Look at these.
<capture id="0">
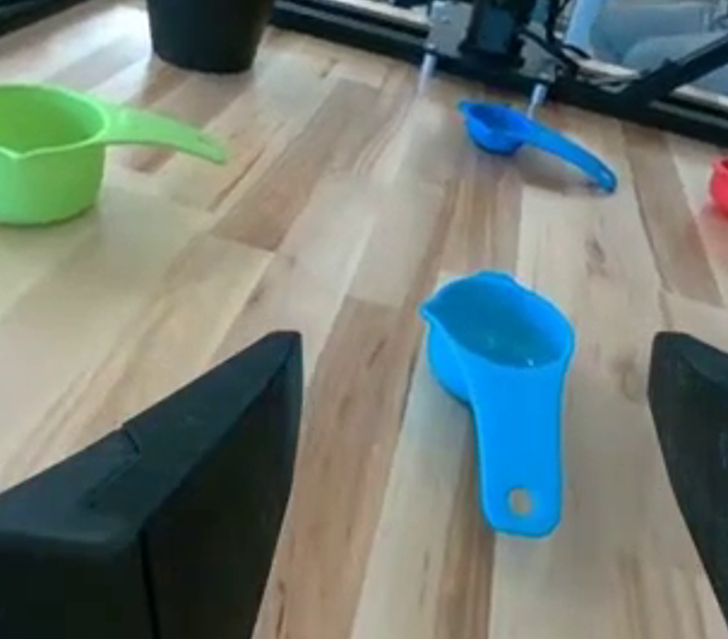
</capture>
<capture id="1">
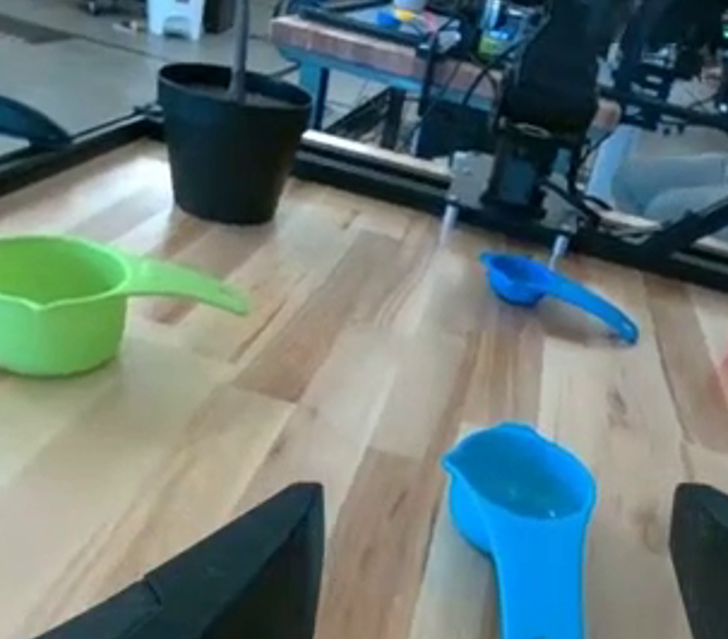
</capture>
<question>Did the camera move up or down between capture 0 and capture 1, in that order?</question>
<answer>Up</answer>
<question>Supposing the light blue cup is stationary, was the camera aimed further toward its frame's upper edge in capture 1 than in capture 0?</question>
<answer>Yes</answer>
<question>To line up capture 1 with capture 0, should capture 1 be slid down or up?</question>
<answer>Up</answer>
